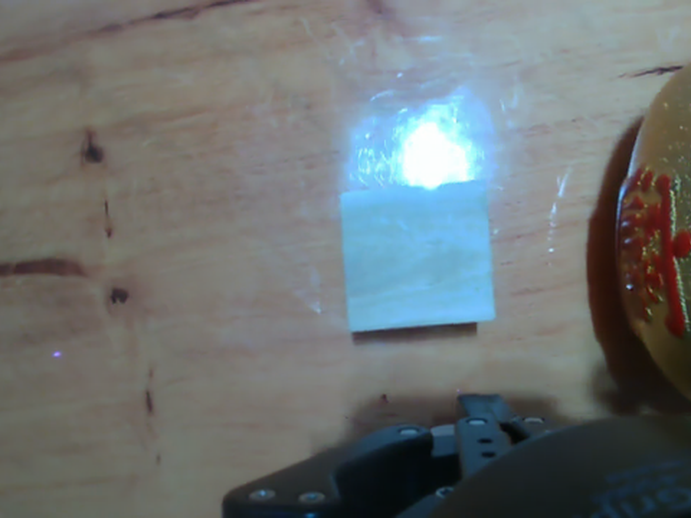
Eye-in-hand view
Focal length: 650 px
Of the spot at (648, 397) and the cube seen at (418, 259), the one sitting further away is the spot at (648, 397).
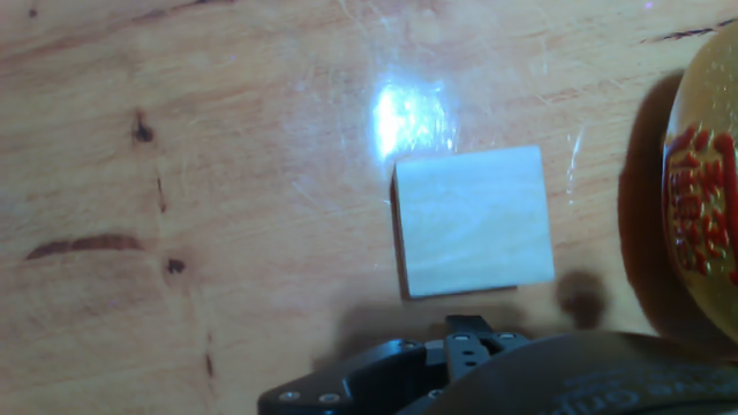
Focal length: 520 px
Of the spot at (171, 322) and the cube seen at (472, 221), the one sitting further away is the spot at (171, 322).
